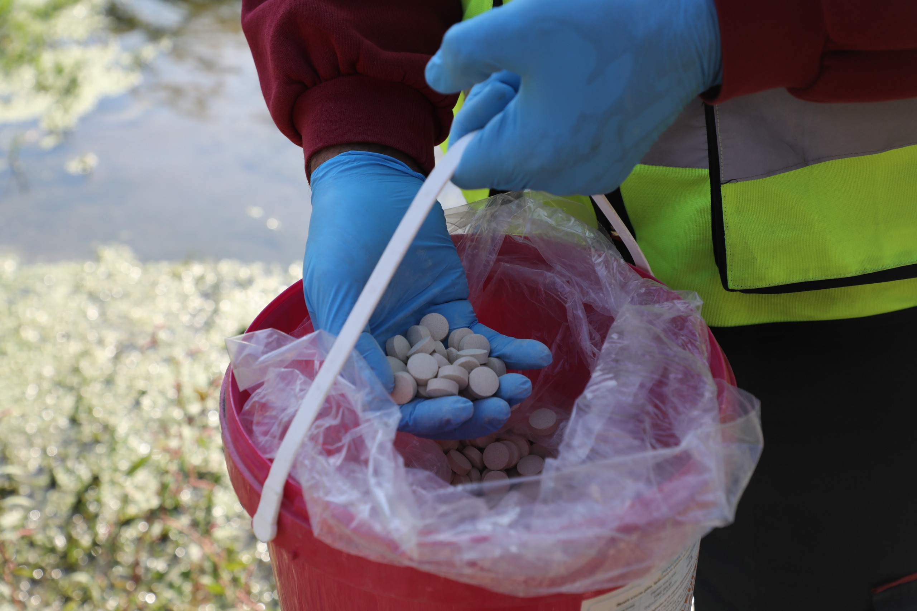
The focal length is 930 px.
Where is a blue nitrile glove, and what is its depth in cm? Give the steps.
Position in the image: (410, 293)
Endpoints: (322, 164), (495, 428)
Span in the image = sqrt((495 - 322)^2 + (428 - 164)^2) = 316 px
Actual span ≈ 18.8 cm
Distance = focal length * actual span / span in the image = 930 * 18.8 / 316 = 55.3 cm
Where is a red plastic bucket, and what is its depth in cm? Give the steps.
Position in the image: (345, 571)
Endpoints: (272, 545), (715, 343)
Span in the image = sqrt((715 - 272)^2 + (545 - 343)^2) = 487 px
Actual span ≈ 22.6 cm
Distance = focal length * actual span / span in the image = 930 * 22.6 / 487 = 43.2 cm
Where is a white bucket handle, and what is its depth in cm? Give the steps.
Position in the image: (361, 321)
Endpoints: (251, 525), (474, 131)
Span in the image = sqrt((474 - 251)^2 + (525 - 131)^2) = 453 px
Actual span ≈ 19.8 cm
Distance = focal length * actual span / span in the image = 930 * 19.8 / 453 = 40.6 cm
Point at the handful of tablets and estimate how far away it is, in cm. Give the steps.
Position in the image: (442, 362)
Endpoints: (388, 356), (505, 370)
Span in the image = sqrt((505 - 388)^2 + (370 - 356)^2) = 118 px
Actual span ≈ 6.7 cm
Distance = focal length * actual span / span in the image = 930 * 6.7 / 118 = 52.8 cm
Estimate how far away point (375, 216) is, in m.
0.555
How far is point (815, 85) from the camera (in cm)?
44.1
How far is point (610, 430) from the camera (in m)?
0.457
